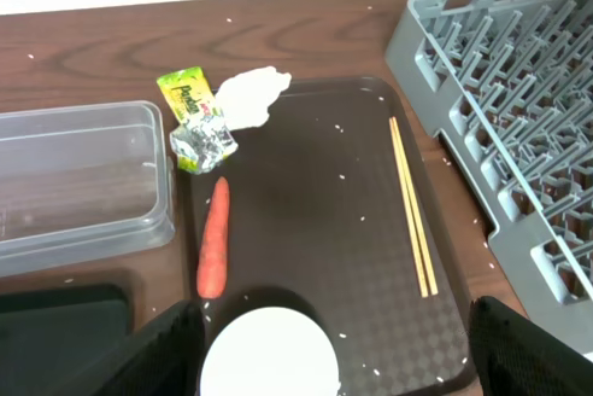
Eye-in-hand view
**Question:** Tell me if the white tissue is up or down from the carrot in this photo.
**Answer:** up

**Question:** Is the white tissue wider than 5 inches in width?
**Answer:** no

